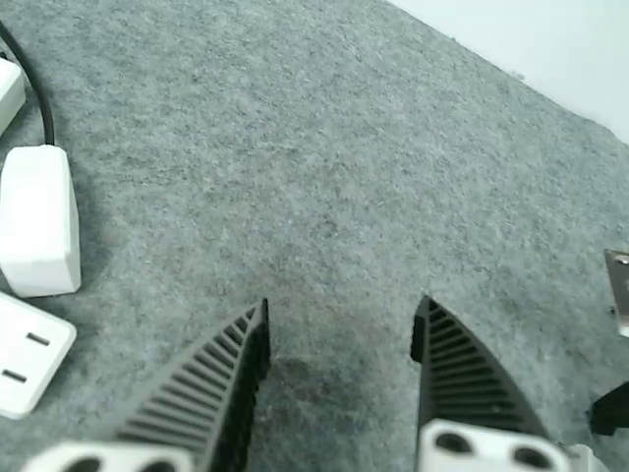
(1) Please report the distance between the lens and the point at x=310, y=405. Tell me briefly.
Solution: Roughly 0.187 meters.
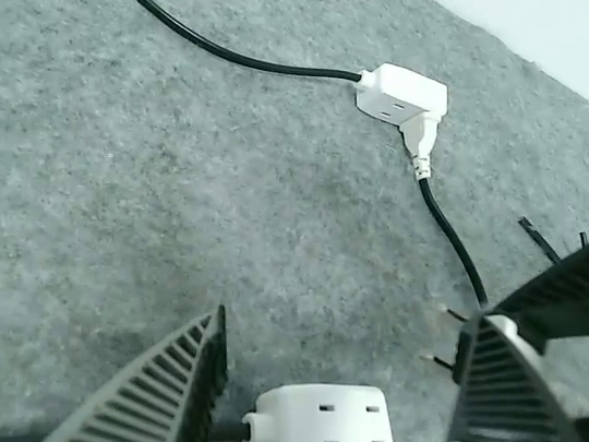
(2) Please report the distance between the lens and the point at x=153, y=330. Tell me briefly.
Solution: Roughly 0.172 meters.
